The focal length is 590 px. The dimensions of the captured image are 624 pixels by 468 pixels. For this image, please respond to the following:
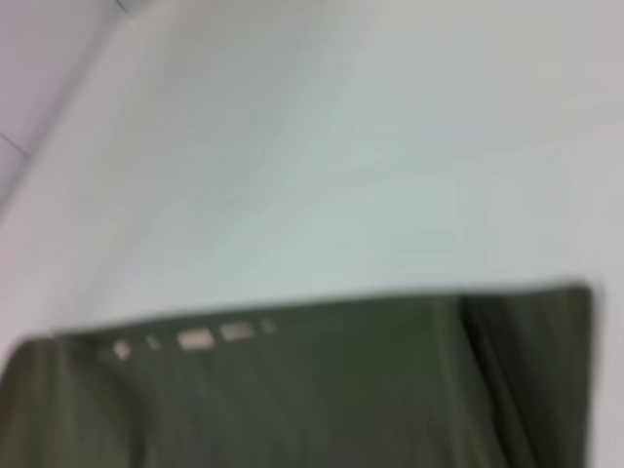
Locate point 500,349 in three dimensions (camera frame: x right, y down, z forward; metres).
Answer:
(0.107, 0.066, 0.347)

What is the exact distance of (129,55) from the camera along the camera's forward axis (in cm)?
117.2

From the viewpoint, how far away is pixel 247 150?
67.1 centimetres

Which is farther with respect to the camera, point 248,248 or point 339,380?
point 248,248

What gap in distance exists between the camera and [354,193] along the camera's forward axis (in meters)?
0.512

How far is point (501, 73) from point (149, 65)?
29.41 inches

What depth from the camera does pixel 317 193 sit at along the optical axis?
544 millimetres

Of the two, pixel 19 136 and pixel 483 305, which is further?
pixel 19 136

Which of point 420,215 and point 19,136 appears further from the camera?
point 19,136

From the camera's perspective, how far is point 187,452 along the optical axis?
17.48 inches

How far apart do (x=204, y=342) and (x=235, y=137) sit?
287mm

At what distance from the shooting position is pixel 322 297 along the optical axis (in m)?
0.457

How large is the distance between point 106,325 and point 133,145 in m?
0.353

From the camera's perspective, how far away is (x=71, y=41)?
1121mm

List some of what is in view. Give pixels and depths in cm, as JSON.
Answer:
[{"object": "pale lettering", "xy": [195, 337], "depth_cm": 52.2}]

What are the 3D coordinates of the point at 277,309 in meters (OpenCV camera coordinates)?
(-0.033, 0.059, 0.479)

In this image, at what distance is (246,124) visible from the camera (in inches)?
27.99

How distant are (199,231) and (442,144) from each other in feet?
0.914
